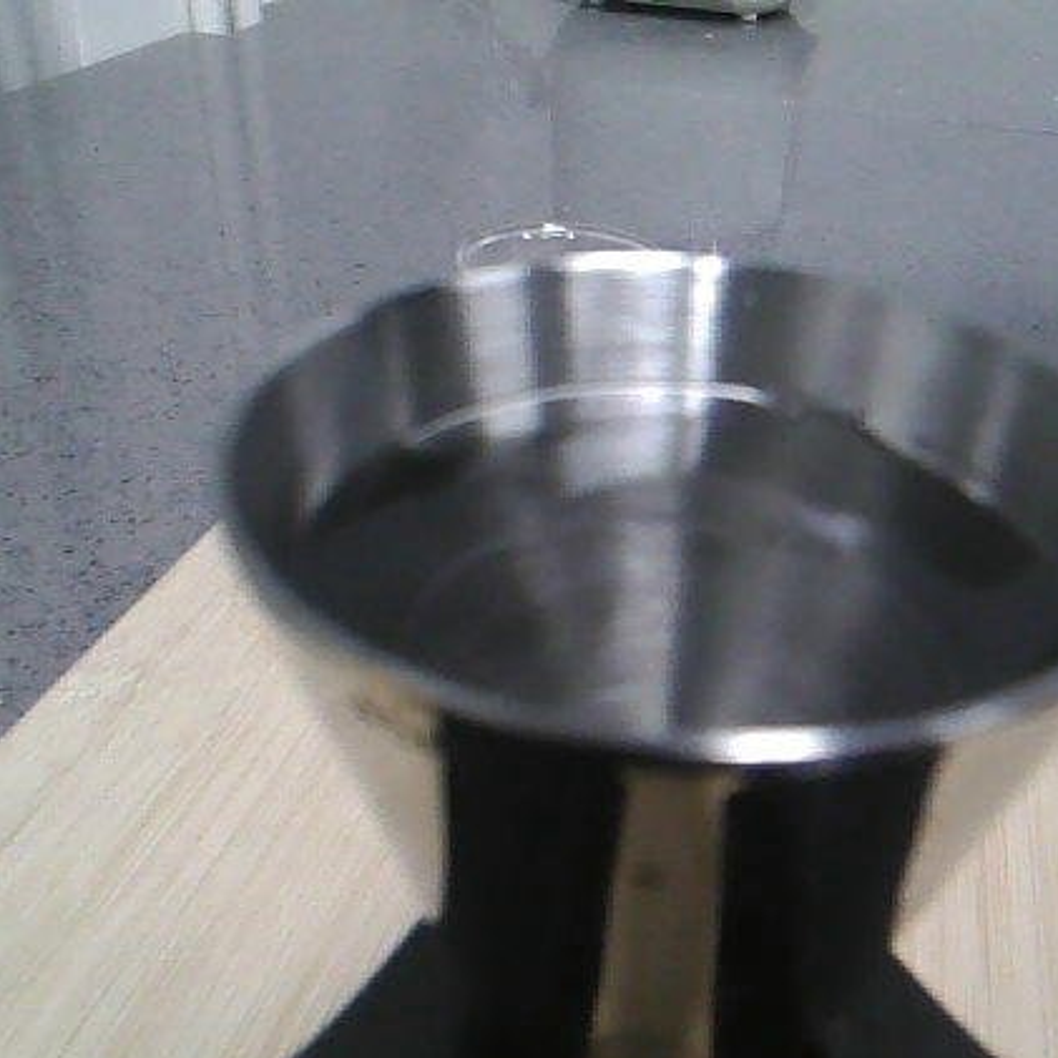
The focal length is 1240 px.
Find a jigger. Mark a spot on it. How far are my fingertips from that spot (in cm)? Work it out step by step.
Where the fingertips would meet: at (637, 905), depth ≈ 11.6 cm
Jigger: at (694, 579), depth ≈ 9.3 cm
Forward = object depth − fingertip depth = 9.3 − 11.6 = -2.3 cm
Right of the fingertips ≈ 0.4 cm
Down from the fingertips ≈ -3.1 cm
Distance = √(forward² + right² + down²) = √((-2.3)² + 0.4² + (-3.1)²) = 3.9 cm
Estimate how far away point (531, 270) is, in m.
0.086
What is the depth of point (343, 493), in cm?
7.7
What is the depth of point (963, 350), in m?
0.080
